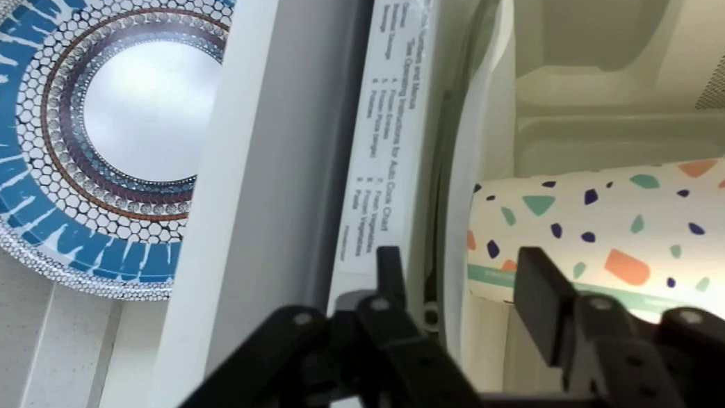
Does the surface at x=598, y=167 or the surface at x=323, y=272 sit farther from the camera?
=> the surface at x=598, y=167
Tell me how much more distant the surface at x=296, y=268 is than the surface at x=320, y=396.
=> 9.2 centimetres farther.
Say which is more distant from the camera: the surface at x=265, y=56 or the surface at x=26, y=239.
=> The surface at x=26, y=239, I'd say.
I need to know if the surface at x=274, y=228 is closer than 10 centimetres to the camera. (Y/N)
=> N
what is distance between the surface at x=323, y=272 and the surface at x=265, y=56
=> Looks like 9.4 centimetres.
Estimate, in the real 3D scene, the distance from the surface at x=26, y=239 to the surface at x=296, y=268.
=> I get 45.7 centimetres.
